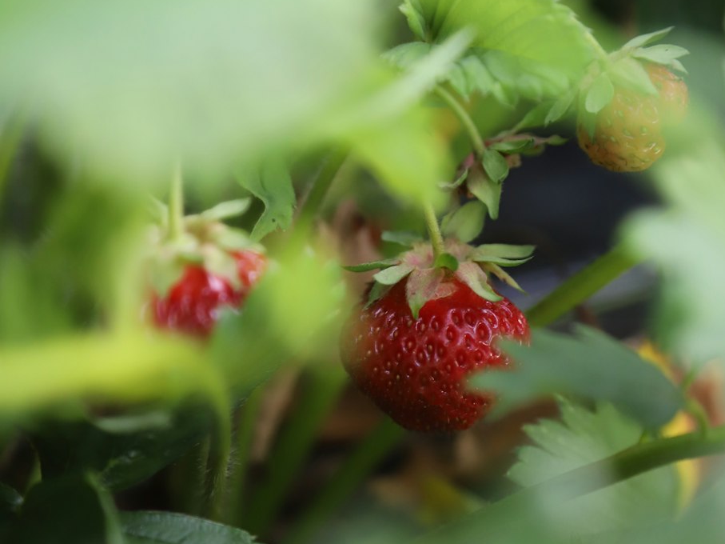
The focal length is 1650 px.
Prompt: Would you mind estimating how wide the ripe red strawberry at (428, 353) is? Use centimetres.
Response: 3.0 centimetres

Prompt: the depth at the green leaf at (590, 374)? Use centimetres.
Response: 22.4 centimetres

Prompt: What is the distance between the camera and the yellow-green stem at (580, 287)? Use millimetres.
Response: 303 millimetres

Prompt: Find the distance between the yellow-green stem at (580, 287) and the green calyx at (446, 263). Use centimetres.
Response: 4.0 centimetres

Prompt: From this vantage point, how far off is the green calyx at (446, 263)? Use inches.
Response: 10.7 inches

